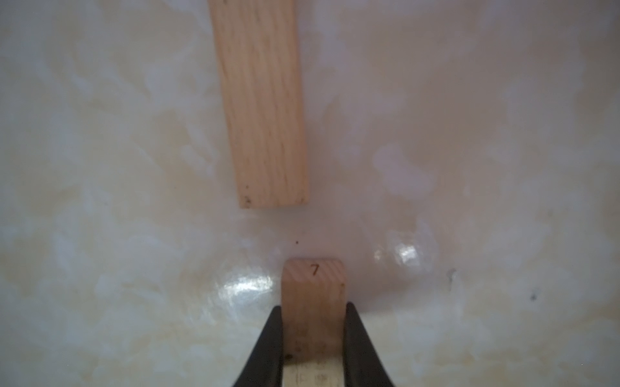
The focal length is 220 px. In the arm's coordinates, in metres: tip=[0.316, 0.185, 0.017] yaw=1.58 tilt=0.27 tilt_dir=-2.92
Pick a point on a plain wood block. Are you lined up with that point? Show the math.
Plain wood block: pixel (313, 277)
Spot straight below the gripper: (308, 317)
Gap right in the image ≈ 0.002 m
Gap up in the image ≈ 0.023 m
Image right, in the arm's axes = (cos(yaw), sin(yaw)) = (cos(1.58), sin(1.58)) = (-0.009, 1.000)
Image up, in the arm's axes = (-sin(yaw), cos(yaw)) = (-1.000, -0.009)
Move = gap right × image right + gap up × image up = 0.002 × (-0.009, 1.000) + 0.023 × (-1.000, -0.009) = (-0.023, 0.002) m
Goal = tip + move = (0.316, 0.185) + (-0.023, 0.002) = (0.293, 0.187) m
Distance to move = √((-0.023)² + 0.002²) = 0.023 m
Lined up (within 0.02 m)? 0.023 ≥ 0.02, so no
